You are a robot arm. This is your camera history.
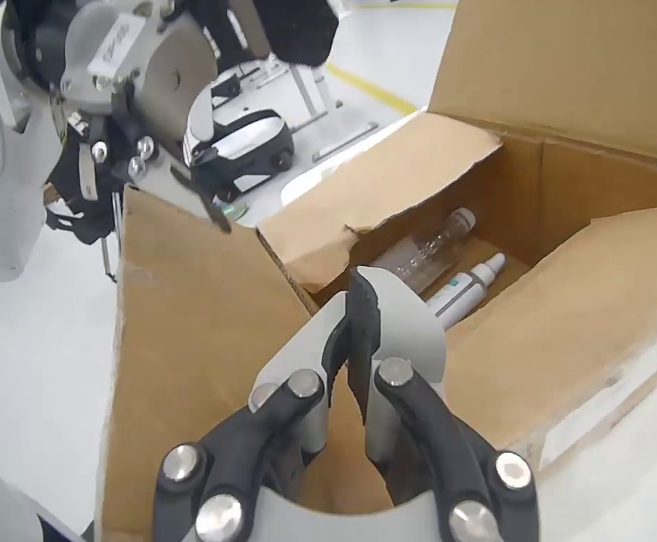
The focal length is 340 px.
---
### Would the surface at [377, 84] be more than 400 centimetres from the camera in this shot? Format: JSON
{"answer": false}

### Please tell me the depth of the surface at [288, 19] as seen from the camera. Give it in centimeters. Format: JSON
{"answer_cm": 17.9}

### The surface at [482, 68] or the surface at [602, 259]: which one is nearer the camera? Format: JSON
{"answer": "surface at [602, 259]"}

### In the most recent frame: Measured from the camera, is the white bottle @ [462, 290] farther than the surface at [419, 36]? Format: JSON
{"answer": false}

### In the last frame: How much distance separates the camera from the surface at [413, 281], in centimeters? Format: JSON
{"answer_cm": 39.9}

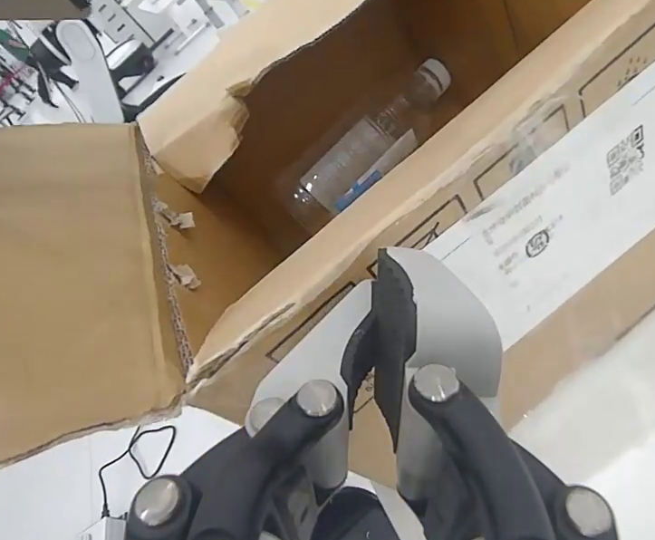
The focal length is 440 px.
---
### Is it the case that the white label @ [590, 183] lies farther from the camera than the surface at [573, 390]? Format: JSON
{"answer": false}

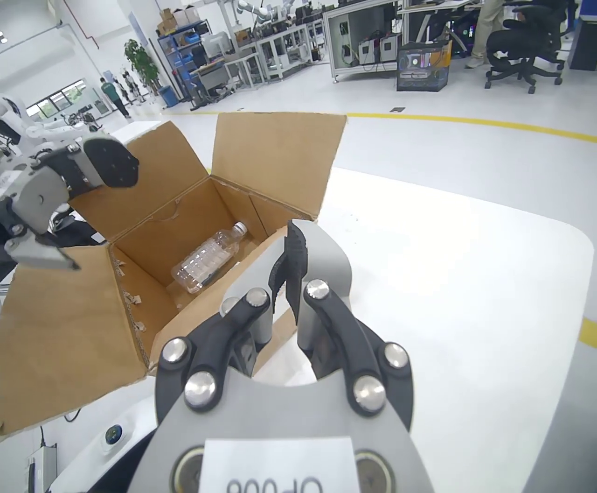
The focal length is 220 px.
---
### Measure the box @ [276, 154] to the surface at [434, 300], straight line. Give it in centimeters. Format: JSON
{"answer_cm": 31.7}

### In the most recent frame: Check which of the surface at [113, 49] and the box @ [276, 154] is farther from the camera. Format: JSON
{"answer": "surface at [113, 49]"}

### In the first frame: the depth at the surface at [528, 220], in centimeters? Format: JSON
{"answer_cm": 34.2}

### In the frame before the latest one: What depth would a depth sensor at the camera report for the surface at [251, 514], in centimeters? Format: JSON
{"answer_cm": 6.6}

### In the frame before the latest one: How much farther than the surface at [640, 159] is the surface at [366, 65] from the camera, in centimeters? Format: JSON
{"answer_cm": 21.4}

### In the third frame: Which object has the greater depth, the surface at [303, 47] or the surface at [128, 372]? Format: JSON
{"answer": "surface at [303, 47]"}

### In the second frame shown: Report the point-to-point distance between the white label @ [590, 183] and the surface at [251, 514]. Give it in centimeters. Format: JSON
{"answer_cm": 14.3}

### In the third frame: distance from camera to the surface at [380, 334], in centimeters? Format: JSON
{"answer_cm": 31.8}

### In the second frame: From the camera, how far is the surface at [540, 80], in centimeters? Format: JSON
{"answer_cm": 11.8}

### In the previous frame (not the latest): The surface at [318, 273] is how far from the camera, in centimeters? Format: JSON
{"answer_cm": 12.5}

